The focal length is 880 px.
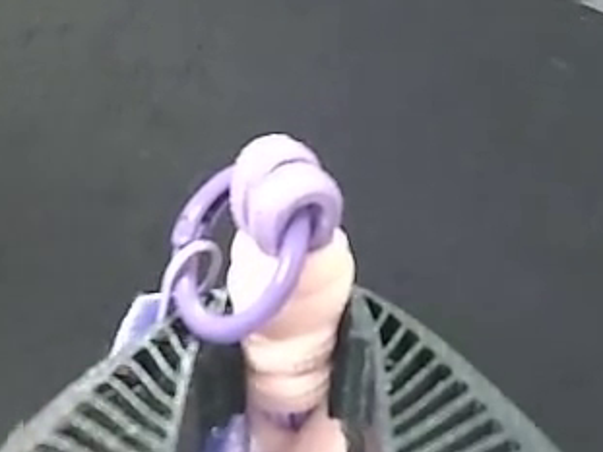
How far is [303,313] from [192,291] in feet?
0.054

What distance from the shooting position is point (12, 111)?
411 millimetres

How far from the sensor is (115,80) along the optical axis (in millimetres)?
414

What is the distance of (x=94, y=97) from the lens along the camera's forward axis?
41.1cm

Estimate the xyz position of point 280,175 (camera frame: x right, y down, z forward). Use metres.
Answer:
(-0.003, -0.007, 0.120)

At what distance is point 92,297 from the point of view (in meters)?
0.372

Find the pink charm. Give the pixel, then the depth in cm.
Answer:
[284,295], 11.9 cm

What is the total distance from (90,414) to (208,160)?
0.291 m

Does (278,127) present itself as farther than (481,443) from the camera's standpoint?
Yes

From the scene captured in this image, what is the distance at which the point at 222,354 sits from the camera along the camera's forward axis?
0.130 m

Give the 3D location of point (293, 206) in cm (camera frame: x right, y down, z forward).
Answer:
(-0.1, -0.3, 11.8)

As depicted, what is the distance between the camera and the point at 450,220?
1.240ft

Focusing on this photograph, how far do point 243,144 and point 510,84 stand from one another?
12.7 cm

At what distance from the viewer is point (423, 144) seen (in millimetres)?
393

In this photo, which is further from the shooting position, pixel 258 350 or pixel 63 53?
pixel 63 53

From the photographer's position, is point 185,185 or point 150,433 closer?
point 150,433

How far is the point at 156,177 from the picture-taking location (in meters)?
0.393

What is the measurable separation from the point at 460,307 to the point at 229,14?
7.14 inches
